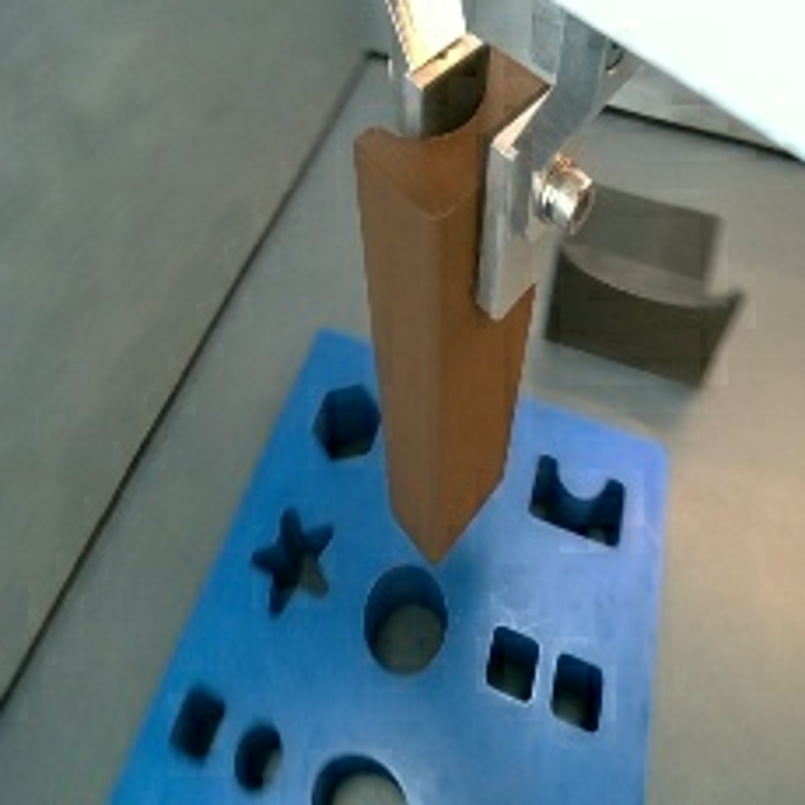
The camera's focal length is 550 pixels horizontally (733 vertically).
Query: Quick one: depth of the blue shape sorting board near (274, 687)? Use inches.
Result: Its depth is about 10.5 inches.
